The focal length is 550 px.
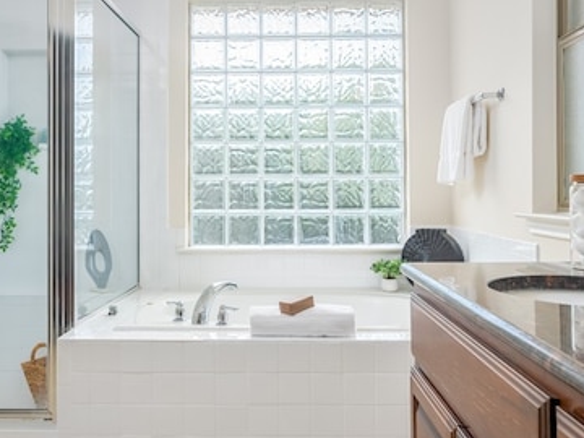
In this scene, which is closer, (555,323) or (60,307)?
(555,323)

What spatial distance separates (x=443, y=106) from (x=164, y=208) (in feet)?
5.64

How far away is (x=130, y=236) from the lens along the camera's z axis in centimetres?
309

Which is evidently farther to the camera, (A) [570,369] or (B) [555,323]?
(B) [555,323]

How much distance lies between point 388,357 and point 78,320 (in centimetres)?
130

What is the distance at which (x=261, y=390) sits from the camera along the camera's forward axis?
6.78ft

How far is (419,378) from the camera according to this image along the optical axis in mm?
1263

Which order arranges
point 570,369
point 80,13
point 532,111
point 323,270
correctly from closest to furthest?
point 570,369 < point 532,111 < point 80,13 < point 323,270

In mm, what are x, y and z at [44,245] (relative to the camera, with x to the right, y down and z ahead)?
(-1074, 113, 2483)

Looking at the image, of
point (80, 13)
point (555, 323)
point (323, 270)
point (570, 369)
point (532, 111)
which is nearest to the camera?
point (570, 369)

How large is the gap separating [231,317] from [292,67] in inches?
59.5

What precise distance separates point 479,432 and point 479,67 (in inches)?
83.9

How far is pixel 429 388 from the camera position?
3.87 ft

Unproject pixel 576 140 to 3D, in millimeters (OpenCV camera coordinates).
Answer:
(1046, -289, 1929)

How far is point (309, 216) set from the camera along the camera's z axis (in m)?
3.27

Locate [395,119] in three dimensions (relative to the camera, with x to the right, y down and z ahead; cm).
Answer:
(62, -60, 323)

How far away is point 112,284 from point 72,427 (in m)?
0.83

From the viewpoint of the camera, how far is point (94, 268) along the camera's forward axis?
2.63 metres

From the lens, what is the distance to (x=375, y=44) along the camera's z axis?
323 cm

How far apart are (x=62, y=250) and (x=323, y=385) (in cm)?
120

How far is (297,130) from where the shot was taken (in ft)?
10.7

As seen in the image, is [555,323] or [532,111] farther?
[532,111]

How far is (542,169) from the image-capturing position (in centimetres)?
202
